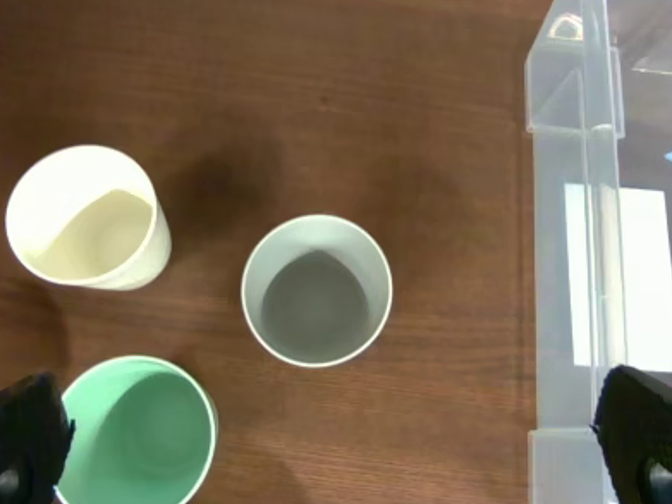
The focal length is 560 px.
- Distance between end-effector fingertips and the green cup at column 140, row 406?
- About 281 millimeters straight-line.
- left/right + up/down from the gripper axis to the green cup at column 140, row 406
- You'd move 120 millimeters to the left and 185 millimeters down.
